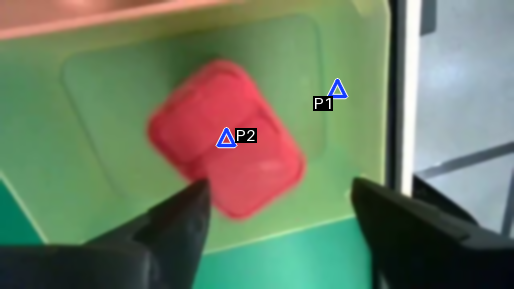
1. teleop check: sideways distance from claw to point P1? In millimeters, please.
Right by 41 mm
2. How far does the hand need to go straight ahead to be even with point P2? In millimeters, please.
About 7 mm
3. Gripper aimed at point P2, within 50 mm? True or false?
True
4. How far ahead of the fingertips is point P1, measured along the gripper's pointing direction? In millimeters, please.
About 80 mm
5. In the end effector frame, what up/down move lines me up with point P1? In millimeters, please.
Up by 30 mm
